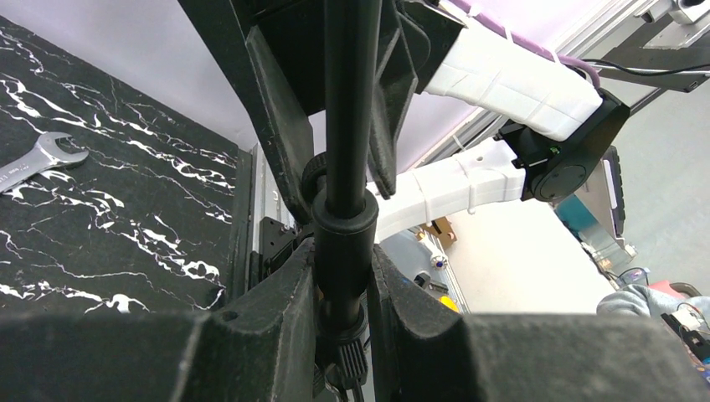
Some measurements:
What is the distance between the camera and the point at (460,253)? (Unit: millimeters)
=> 2443 millimeters, roughly.
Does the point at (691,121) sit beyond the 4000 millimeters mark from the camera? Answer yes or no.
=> No.
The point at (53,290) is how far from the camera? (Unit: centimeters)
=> Roughly 29.4 centimeters.
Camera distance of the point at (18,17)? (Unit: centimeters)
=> The point at (18,17) sits about 45.2 centimeters away.
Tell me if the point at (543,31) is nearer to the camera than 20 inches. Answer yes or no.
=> No.
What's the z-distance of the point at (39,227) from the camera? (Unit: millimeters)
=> The point at (39,227) sits about 317 millimeters away.
